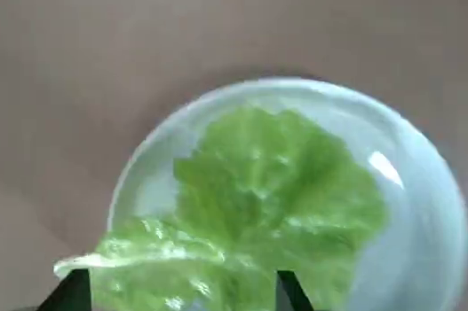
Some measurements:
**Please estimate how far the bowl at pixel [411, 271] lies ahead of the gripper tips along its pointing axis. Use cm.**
3.0 cm.

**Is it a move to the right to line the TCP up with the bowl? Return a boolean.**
True

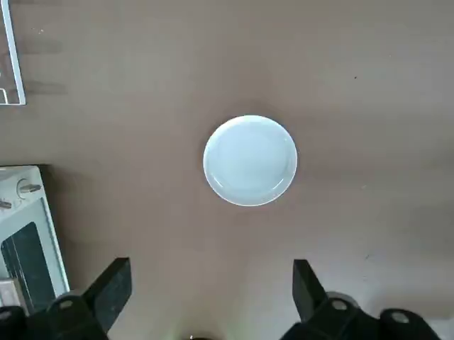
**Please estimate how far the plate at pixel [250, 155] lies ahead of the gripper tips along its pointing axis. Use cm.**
41.0 cm.

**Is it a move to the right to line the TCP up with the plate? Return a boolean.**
True

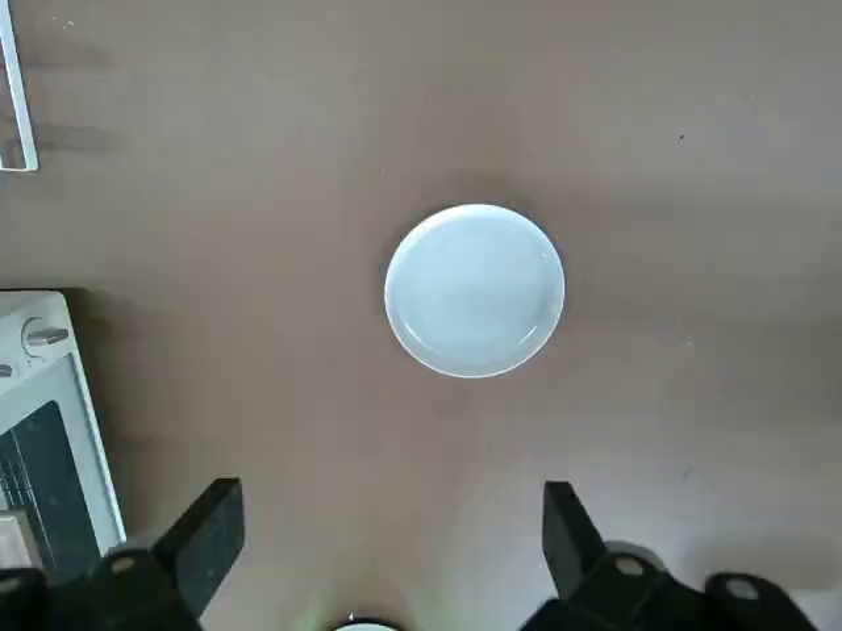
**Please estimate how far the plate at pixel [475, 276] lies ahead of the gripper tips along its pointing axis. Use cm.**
39.2 cm.

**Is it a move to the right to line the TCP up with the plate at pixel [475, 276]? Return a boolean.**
True

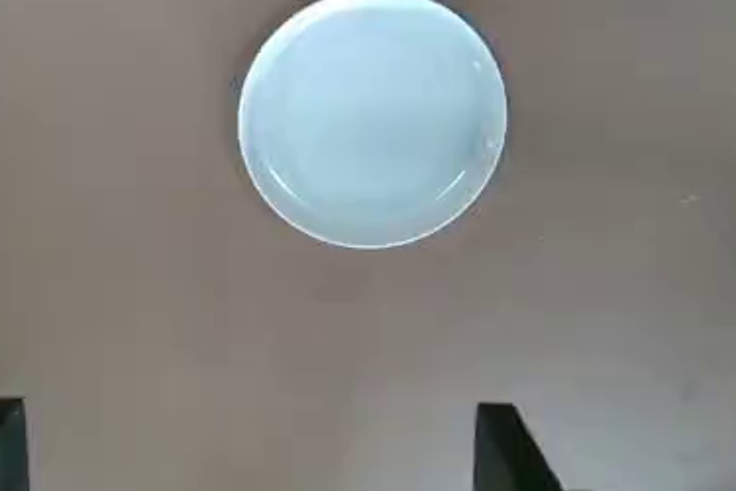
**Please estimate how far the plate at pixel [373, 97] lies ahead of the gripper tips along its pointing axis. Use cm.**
39.2 cm.

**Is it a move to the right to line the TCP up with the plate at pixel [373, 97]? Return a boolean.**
True

